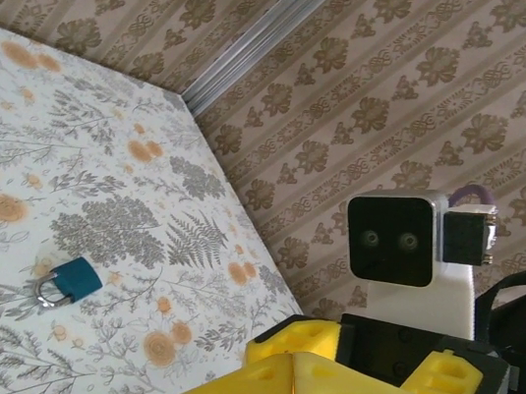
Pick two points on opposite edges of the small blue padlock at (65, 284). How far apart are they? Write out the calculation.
True size ≈ 3.7 cm
Edge pixels: (57, 266), (74, 302)
Size in pixels = √((74 − 57)² + (302 − 266)²) = 40 px
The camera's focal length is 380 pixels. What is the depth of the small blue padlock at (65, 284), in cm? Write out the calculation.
Depth = focal length × true size ÷ size in pixels = 380 × 3.7 ÷ 40 = 35.1 cm
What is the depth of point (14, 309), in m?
0.315
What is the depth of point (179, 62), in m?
0.729
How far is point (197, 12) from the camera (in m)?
0.646
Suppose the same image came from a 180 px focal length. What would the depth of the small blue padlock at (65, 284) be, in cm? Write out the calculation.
Depth = focal length × true size ÷ size in pixels = 180 × 3.7 ÷ 40 = 16.6 cm
